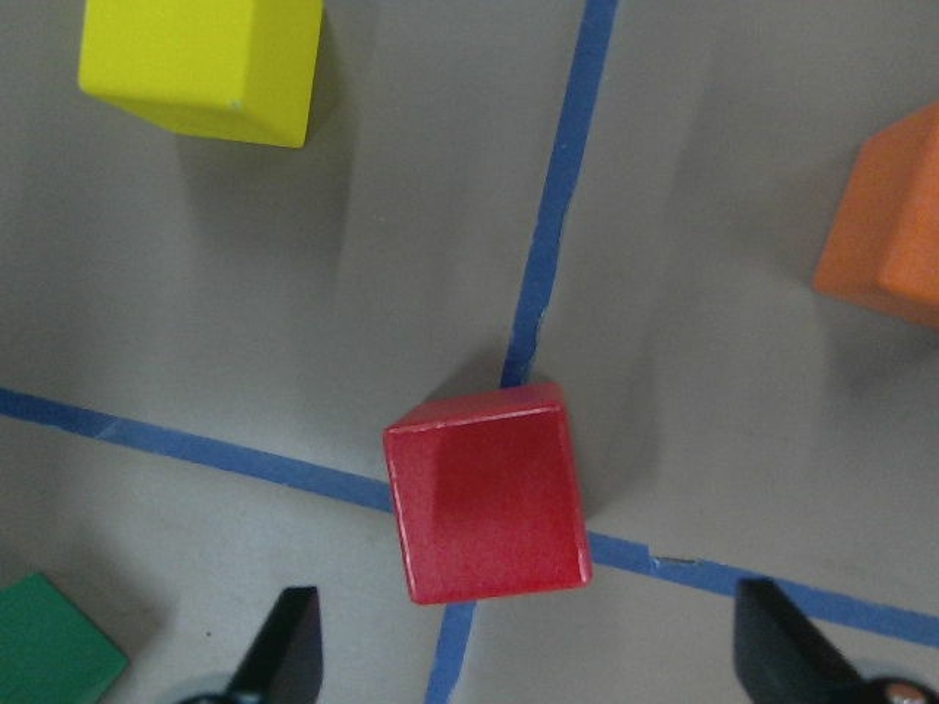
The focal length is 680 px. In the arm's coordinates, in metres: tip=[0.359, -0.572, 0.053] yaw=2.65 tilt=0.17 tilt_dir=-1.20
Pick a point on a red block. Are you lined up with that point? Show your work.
Red block: pixel (480, 465)
Where the gripper would land: (526, 578)
Offset right in the picture ≈ -0.011 m
Offset up in the picture ≈ 0.028 m
Picture right, in the arm's axes = (cos(yaw), sin(yaw)) = (cos(2.65), sin(2.65)) = (-0.882, 0.472)
Picture up, in the arm's axes = (-sin(yaw), cos(yaw)) = (-0.472, -0.882)
Move = offset right × picture right + offset up × picture up = -0.011 × (-0.882, 0.472) + 0.028 × (-0.472, -0.882) = (-0.004, -0.030) m
Target = tip + move = (0.359, -0.572) + (-0.004, -0.030) = (0.355, -0.602) m
Distance to move = √((-0.004)² + (-0.030)²) = 0.030 m
Lined up (within 0.02 m)? 0.030 ≥ 0.02, so no
